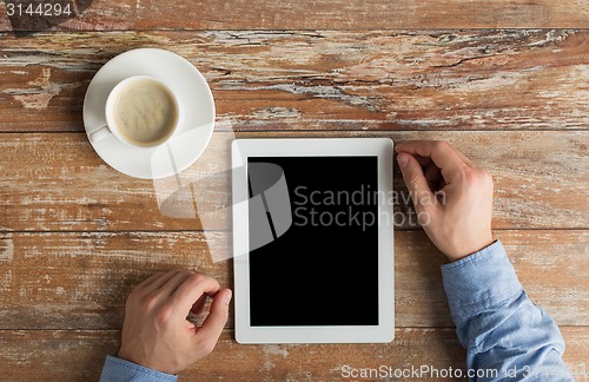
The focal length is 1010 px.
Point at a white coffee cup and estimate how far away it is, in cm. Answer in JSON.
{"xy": [140, 113], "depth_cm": 115.5}
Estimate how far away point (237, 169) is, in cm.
119.7
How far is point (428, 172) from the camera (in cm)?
120.1
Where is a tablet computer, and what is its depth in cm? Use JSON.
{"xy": [312, 239], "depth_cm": 119.7}
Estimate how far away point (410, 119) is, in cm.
120.3
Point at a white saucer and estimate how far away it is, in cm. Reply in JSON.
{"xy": [186, 97], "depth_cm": 117.2}
